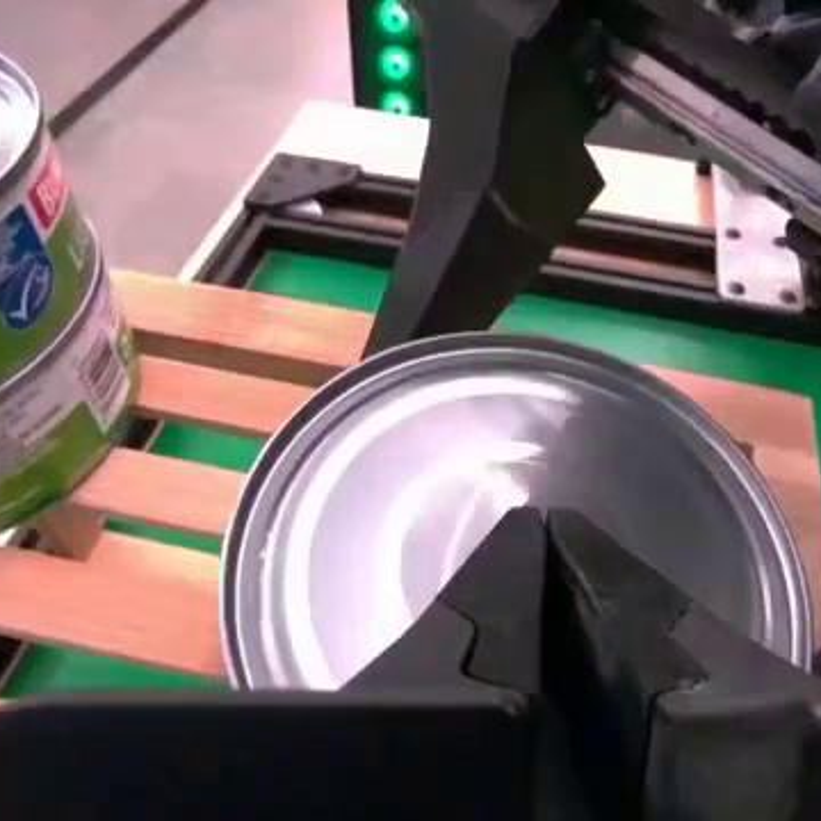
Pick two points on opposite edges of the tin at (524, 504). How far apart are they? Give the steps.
Physical size ≈ 8.8 cm
Edge pixels: (234, 519), (769, 493)
Apparent size = √((769 - 234)² + (519 - 493)²) = 536 px
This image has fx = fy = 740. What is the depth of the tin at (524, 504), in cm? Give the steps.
Depth = focal length × physical size / apparent size = 740 × 8.8 / 536 = 12.1 cm
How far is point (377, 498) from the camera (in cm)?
12.1
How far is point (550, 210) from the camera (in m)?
0.130
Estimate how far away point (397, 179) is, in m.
0.456
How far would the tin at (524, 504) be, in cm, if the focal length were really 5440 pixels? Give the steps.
Depth = focal length × physical size / apparent size = 5440 × 8.8 / 536 = 89.3 cm
